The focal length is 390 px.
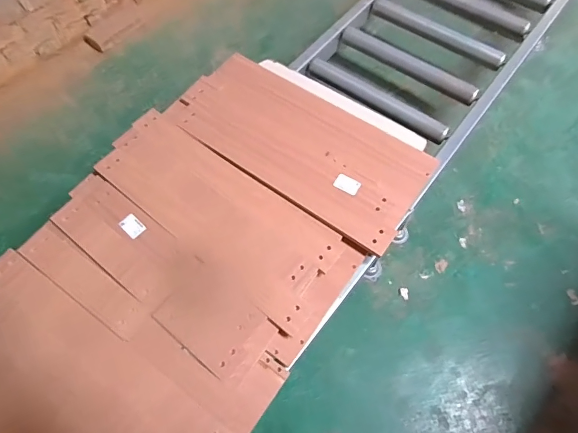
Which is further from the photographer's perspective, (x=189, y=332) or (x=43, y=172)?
(x=43, y=172)

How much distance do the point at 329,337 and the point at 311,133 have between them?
0.625m

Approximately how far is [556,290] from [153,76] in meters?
1.750

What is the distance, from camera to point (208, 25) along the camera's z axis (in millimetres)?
2174

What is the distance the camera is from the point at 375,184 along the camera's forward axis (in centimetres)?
104.0

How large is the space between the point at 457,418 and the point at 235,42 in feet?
5.687

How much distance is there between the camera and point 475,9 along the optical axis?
4.801 feet

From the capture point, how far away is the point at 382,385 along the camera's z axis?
1194mm

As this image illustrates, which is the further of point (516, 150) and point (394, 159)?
point (516, 150)

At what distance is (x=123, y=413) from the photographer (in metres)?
0.819

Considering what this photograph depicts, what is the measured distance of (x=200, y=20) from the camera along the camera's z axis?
7.039ft

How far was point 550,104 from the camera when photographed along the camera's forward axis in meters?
1.614

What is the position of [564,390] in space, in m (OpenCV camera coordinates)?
(0.862, 0.545, 1.229)

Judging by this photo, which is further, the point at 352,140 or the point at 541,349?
the point at 541,349

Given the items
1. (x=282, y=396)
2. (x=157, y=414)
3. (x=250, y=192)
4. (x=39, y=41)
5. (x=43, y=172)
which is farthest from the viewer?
(x=39, y=41)

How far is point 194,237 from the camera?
96.6 cm

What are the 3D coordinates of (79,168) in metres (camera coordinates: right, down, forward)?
(-0.831, -0.190, 1.563)

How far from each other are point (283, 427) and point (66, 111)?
1.419 metres

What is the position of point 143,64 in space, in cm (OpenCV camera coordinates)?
(-64.3, -67.6, 174.6)

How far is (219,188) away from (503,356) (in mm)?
1015

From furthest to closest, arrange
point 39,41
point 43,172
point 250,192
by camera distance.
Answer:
point 39,41 → point 43,172 → point 250,192

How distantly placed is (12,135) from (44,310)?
0.932 metres

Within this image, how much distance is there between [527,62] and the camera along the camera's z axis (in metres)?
1.726
